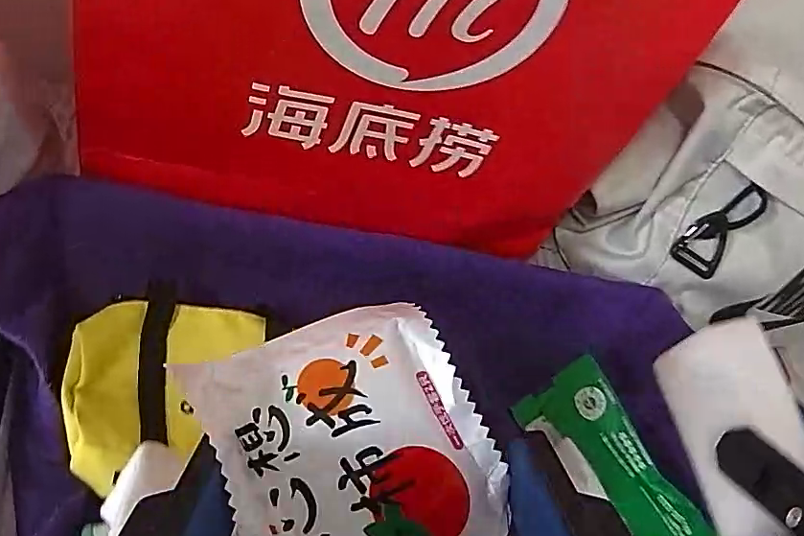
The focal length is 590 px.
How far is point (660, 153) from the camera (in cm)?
27.9
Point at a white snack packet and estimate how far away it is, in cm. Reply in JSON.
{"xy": [365, 473], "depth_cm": 11.2}
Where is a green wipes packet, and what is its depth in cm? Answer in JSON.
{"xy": [578, 412], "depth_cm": 28.2}
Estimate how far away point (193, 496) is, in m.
0.092
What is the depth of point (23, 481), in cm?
17.7
